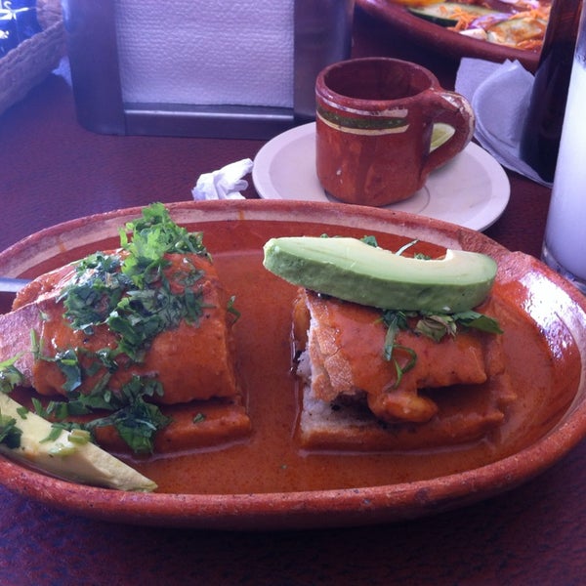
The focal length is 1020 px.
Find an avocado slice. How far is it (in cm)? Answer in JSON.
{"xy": [381, 273], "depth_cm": 43.2}
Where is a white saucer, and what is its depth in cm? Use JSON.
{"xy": [438, 197], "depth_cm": 60.5}
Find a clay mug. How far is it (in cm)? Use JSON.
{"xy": [384, 128], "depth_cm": 56.7}
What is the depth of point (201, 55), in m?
0.667
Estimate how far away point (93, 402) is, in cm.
43.6
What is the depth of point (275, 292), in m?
0.515
